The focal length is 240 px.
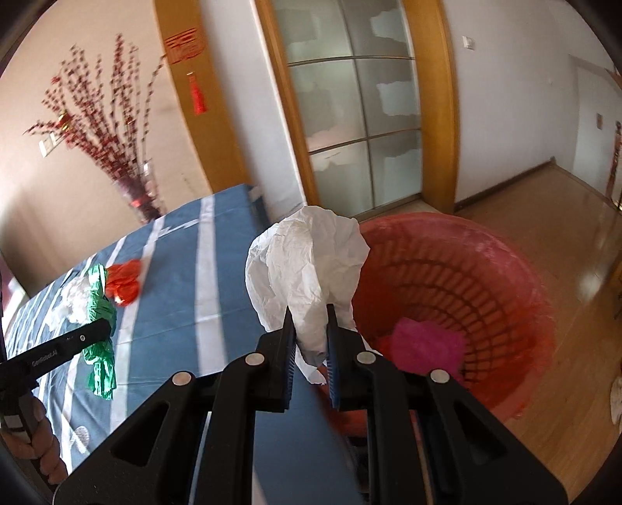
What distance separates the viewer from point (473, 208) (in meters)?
1.500

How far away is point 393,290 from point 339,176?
1.134 m

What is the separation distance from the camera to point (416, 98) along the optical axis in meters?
1.224

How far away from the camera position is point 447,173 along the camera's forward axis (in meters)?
1.313

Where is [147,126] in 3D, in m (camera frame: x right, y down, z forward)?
(-0.599, -0.465, 0.639)

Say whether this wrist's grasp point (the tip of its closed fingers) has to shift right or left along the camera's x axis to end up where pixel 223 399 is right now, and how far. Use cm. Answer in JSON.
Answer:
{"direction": "left", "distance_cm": 2.5}

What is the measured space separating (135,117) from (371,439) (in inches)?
28.64

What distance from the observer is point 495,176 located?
148.5 centimetres

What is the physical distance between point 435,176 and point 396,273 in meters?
1.404

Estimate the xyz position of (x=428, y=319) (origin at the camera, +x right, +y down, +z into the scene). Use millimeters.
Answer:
(220, 124, 395)

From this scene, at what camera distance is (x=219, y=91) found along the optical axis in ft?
2.175

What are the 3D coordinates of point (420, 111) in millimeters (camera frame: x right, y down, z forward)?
(725, -935, 1268)

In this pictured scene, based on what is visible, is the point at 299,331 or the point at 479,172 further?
the point at 479,172

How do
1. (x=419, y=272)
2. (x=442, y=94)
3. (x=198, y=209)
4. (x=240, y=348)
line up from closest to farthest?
(x=240, y=348) < (x=419, y=272) < (x=198, y=209) < (x=442, y=94)

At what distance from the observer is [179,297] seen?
0.875ft

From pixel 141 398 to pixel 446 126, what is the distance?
5.399 ft

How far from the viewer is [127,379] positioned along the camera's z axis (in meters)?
0.178

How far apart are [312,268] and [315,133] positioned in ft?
4.113

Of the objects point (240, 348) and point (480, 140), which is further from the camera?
point (480, 140)

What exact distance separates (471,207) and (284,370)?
1927 mm

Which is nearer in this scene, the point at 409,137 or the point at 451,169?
the point at 451,169

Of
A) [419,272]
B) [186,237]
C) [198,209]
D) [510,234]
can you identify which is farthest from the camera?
[510,234]

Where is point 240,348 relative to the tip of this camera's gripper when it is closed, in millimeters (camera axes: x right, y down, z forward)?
(-64, 50, 69)

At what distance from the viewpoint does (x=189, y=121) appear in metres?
0.687

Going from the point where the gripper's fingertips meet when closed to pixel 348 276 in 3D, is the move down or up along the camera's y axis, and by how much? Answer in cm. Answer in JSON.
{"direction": "up", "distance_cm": 2.4}

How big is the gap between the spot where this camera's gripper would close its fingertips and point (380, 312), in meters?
0.270

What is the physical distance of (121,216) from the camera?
77.4cm
